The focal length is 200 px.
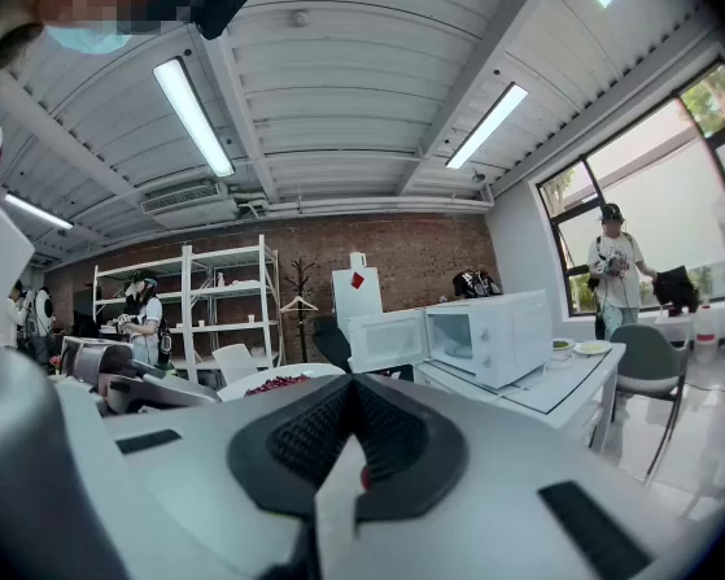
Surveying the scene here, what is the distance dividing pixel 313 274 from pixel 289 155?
1.483 meters

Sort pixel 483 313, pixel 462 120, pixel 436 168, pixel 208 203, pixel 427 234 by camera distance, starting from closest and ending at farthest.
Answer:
pixel 483 313 → pixel 462 120 → pixel 208 203 → pixel 436 168 → pixel 427 234

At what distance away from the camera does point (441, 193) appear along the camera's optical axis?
2.944 meters

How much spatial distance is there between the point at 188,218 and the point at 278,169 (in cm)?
141.7

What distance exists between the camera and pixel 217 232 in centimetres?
231.1

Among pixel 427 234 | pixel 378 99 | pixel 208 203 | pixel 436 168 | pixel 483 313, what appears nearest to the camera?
pixel 483 313

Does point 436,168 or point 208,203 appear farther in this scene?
point 436,168

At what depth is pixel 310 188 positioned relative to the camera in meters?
2.439

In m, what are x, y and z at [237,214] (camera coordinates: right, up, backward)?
(-1.668, 1.003, -2.196)

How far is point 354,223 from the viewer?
2714mm

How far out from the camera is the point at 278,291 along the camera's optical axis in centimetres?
234.3

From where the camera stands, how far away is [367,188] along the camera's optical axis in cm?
263.2

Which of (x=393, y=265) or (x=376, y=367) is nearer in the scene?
(x=376, y=367)

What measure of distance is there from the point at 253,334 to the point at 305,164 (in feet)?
7.257

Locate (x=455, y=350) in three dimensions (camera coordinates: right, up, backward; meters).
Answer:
(0.373, -0.245, -0.727)

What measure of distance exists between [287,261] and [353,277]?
105.7 centimetres

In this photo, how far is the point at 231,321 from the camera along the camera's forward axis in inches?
87.86

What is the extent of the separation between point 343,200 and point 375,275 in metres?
1.069

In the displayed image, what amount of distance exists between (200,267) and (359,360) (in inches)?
101.95

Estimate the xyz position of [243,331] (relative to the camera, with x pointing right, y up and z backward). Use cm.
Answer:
(-154.8, -56.1, -225.4)

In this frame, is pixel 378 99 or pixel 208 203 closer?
pixel 378 99

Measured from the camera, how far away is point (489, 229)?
10.076 ft

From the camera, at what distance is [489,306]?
45.8 centimetres
